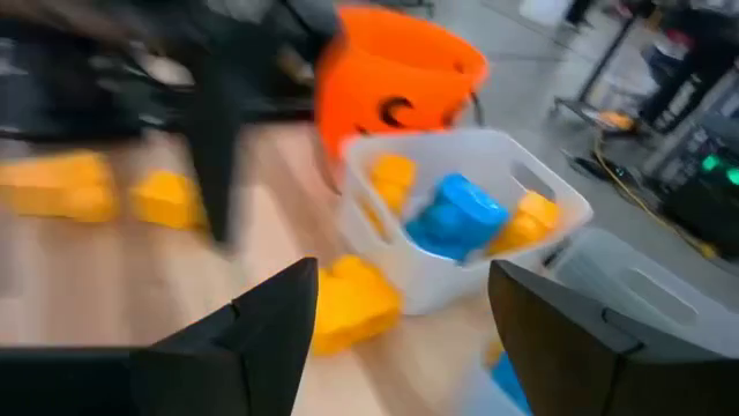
1. What's the z-distance of the surface at x=119, y=72 from the camera, in millimeters?
Looks like 372 mm.
2. does the camera sit more than 380 mm from the surface at x=508, y=399
No
3. what is distance of the surface at x=576, y=157 to the camera
(in millimeters)
The camera is 2614 mm from the surface at x=576, y=157.
4. which is nearer, the surface at x=507, y=242 or the surface at x=158, y=329
The surface at x=158, y=329.
5. Find the distance between the surface at x=591, y=259 and the camera. (in millimeters)
Approximately 339 mm.
6. I'd like the distance from the camera to the surface at x=557, y=87. (in millimeters)
That's 3649 mm.
